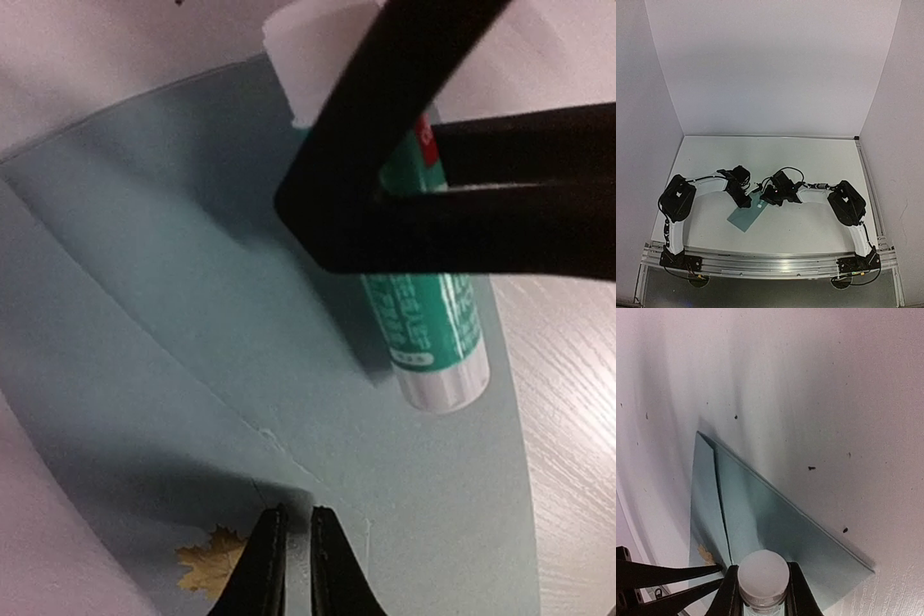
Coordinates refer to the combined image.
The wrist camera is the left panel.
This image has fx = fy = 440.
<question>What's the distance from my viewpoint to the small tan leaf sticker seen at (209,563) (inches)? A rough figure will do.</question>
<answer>The small tan leaf sticker seen at (209,563) sits 4 in from the camera.</answer>
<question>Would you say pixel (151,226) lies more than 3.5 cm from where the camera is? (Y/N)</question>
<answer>Y.</answer>
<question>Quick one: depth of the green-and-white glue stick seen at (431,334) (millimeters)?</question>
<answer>The z-distance from the camera to the green-and-white glue stick seen at (431,334) is 69 mm.</answer>
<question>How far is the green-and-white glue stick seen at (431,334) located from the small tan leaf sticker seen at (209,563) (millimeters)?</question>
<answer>The estimated distance from the small tan leaf sticker seen at (209,563) to the green-and-white glue stick seen at (431,334) is 76 mm.</answer>
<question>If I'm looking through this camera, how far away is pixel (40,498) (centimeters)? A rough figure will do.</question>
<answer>Pixel (40,498) has a depth from the camera of 8 cm.</answer>
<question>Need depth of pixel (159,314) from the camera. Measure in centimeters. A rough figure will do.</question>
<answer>The camera sees pixel (159,314) at a depth of 8 cm.</answer>
